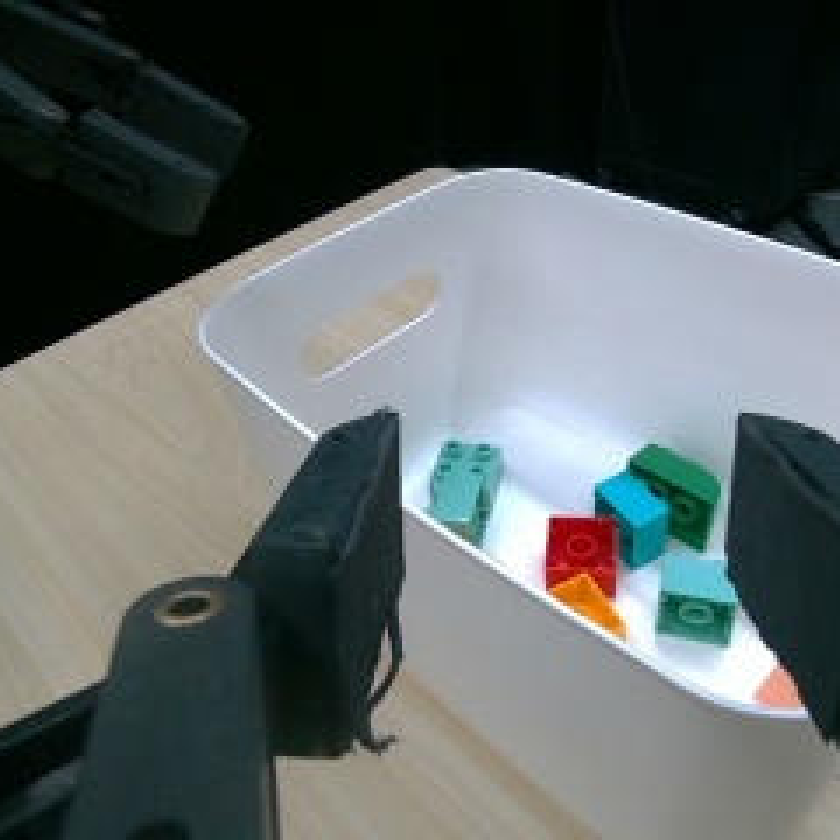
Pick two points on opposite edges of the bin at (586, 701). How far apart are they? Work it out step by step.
Physical size ≈ 21.5 cm
Opposite edges: (427, 684), (730, 229)
Size in the image = sqrt((730 - 427)^2 + (684 - 229)^2) = 547 px
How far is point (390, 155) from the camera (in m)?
1.35
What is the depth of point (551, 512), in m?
0.39
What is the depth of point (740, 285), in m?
0.31
